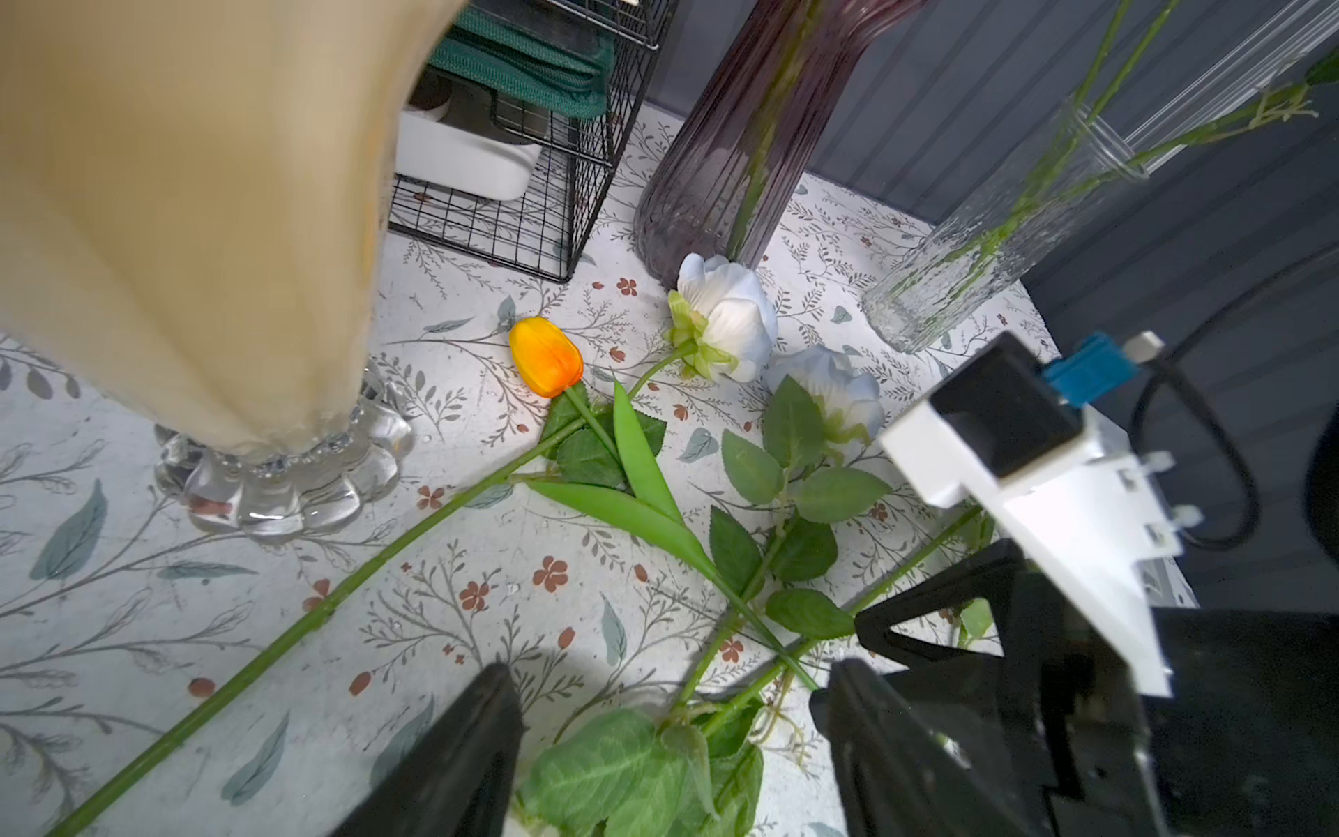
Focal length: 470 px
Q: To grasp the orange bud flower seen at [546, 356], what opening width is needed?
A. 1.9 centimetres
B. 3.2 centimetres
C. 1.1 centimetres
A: B
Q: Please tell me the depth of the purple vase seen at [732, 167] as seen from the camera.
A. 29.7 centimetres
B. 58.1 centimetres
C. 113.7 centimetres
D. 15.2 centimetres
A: A
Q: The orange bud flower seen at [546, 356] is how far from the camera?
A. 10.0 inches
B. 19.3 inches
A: A
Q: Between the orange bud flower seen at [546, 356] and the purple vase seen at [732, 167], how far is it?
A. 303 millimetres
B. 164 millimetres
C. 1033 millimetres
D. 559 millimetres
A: B
